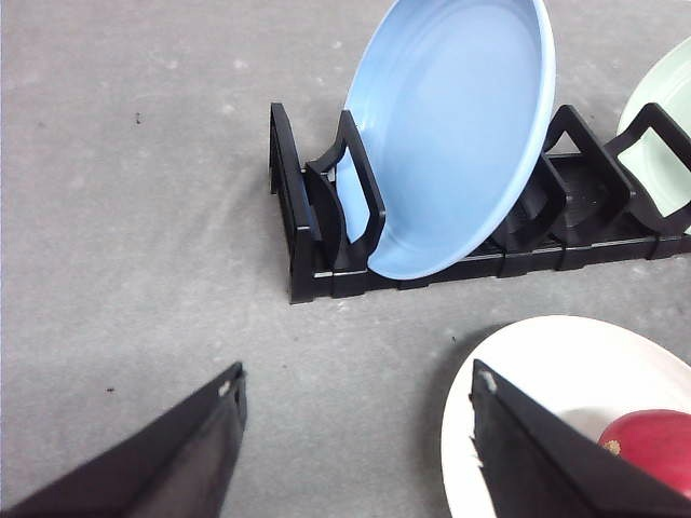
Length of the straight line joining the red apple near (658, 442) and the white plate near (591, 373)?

9 cm

